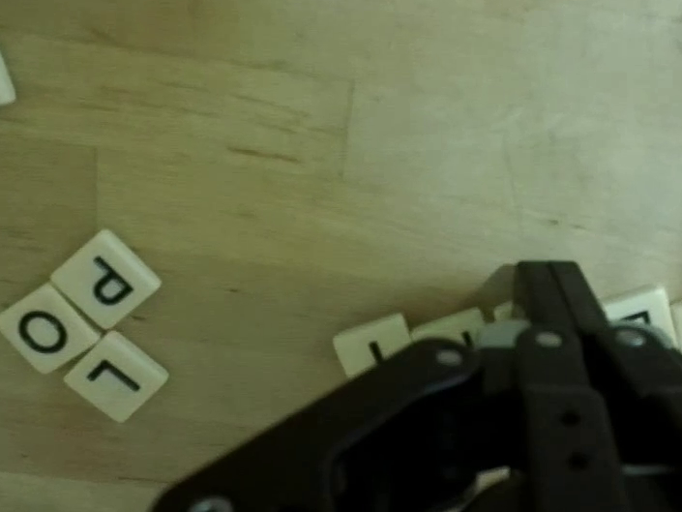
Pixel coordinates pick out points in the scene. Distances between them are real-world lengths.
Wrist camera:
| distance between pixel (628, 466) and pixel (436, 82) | 0.092 m |
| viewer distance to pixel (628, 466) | 0.097 m |
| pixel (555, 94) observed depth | 0.155 m |
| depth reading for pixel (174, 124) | 0.165 m |
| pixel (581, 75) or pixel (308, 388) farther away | pixel (308, 388) |
